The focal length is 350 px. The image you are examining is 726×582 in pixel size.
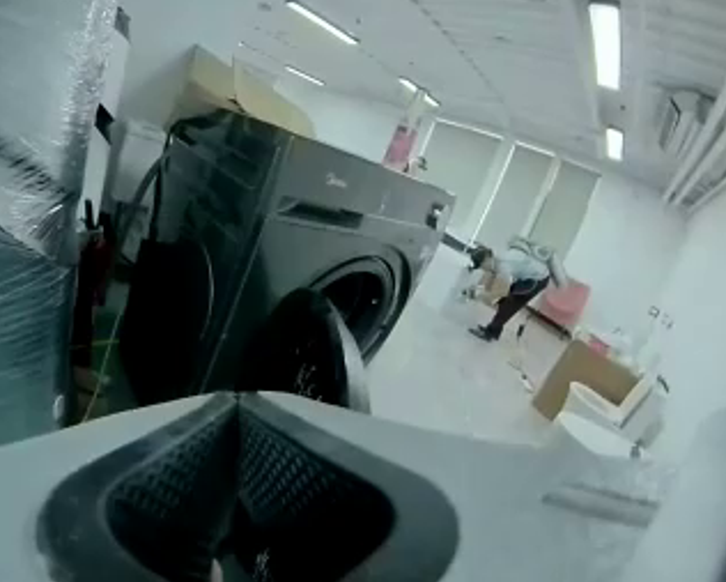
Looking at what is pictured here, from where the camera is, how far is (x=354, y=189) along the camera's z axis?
1.947 feet

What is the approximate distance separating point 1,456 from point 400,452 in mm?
96

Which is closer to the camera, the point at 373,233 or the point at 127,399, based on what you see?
the point at 373,233

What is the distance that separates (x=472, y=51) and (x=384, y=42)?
1.206m

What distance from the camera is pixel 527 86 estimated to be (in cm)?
407.0

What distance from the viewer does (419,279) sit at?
97.5cm

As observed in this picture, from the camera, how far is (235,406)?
0.101 metres

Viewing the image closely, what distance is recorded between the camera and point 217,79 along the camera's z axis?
1151 mm

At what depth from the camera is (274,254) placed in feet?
1.789

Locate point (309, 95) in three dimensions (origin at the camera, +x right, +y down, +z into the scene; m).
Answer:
(-0.835, -3.667, 5.926)

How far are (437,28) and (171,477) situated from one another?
442.1 centimetres

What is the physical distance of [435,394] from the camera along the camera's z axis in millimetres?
2450

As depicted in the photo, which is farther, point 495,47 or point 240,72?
point 495,47

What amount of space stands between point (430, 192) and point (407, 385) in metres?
1.825

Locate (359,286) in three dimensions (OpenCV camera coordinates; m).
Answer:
(-0.008, -0.011, 0.912)

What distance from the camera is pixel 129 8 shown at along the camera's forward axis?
978 millimetres

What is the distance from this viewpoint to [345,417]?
0.341 ft

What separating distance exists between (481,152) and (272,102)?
5867 mm

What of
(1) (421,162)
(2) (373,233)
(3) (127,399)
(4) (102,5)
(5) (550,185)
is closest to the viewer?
(4) (102,5)

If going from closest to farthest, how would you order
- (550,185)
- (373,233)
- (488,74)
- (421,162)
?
(373,233)
(488,74)
(550,185)
(421,162)

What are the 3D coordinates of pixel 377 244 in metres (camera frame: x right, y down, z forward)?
(0.032, -0.092, 0.725)

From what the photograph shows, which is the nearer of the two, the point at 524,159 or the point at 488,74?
the point at 488,74

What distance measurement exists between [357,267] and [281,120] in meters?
0.907
